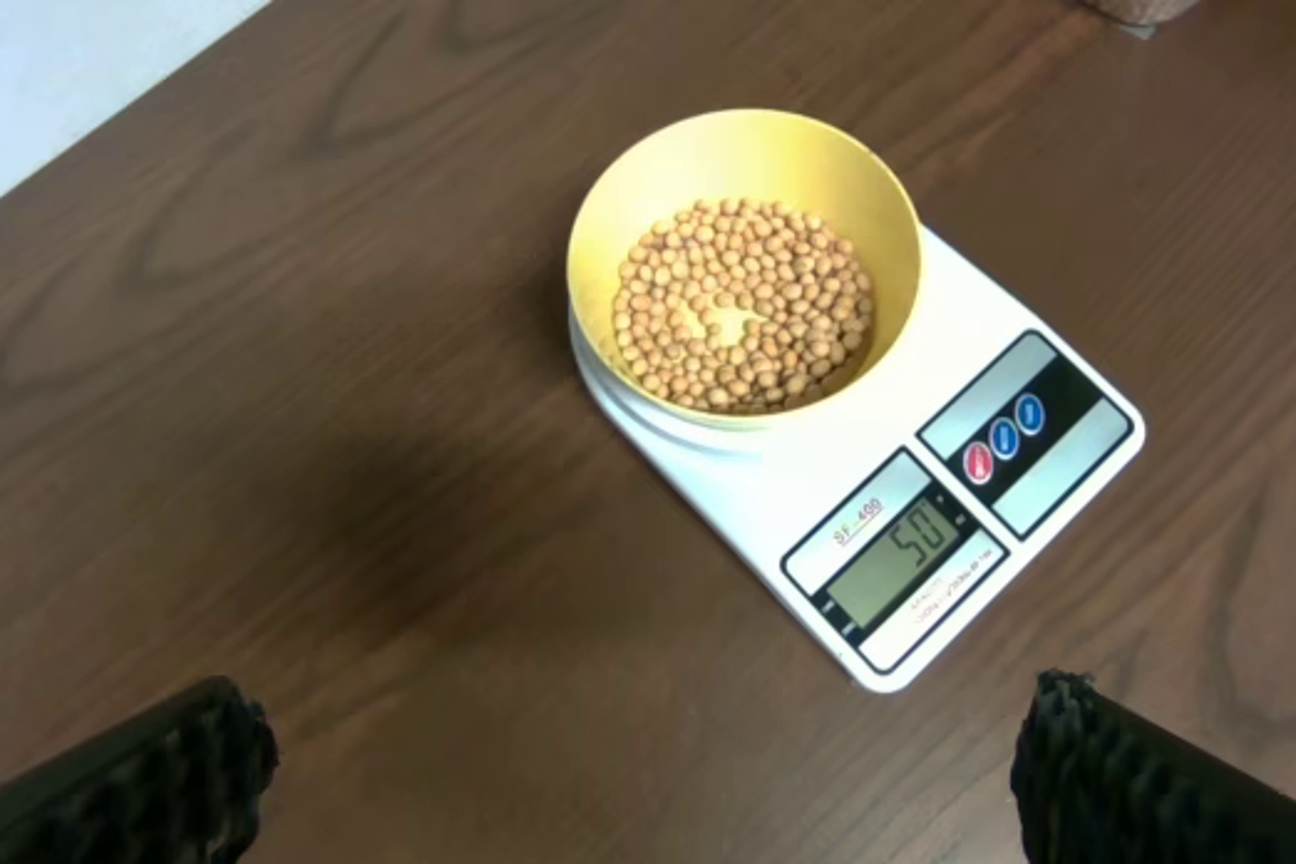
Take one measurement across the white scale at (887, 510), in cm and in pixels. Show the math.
Physical size ≈ 15.1 cm
Opposite edges: (714, 527), (972, 269)
Size in the image = √((972 - 714)² + (527 - 269)²) = 365 px
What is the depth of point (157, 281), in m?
0.39
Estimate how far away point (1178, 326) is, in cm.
33.6
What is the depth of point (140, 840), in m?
0.08
